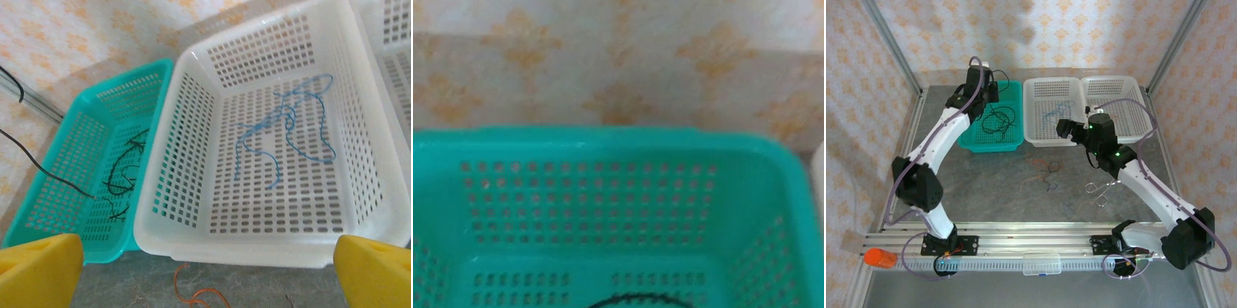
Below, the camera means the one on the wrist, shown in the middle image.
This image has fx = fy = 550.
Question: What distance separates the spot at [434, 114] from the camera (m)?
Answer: 0.468 meters.

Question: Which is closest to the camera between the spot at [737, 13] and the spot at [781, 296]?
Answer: The spot at [781, 296].

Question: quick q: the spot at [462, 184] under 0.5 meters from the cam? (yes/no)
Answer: Yes.

